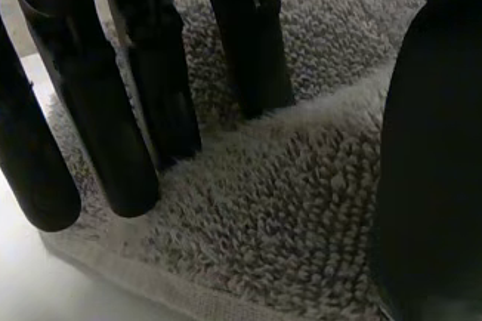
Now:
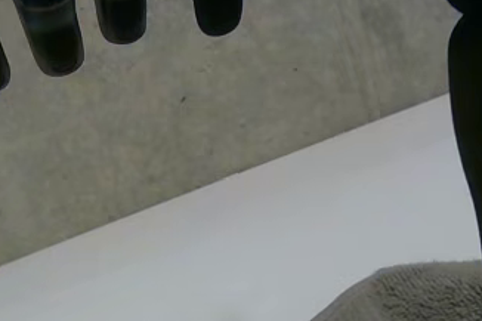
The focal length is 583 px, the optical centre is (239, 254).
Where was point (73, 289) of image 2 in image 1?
out of view
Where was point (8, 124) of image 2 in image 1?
out of view
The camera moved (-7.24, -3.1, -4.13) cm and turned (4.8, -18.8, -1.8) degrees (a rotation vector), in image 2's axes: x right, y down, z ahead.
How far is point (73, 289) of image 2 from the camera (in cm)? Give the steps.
Match in image 1: out of view, so can't triangulate
Depth ≈ 51.7 cm
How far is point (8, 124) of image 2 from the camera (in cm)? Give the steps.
Match in image 1: out of view, so can't triangulate
Depth ≈ 62.4 cm
